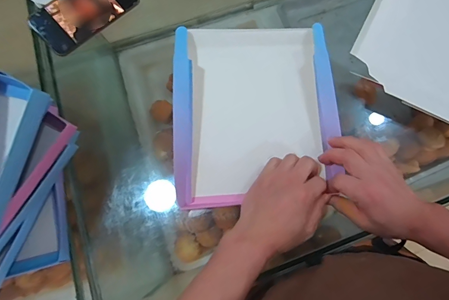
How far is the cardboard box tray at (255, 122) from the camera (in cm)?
48.0
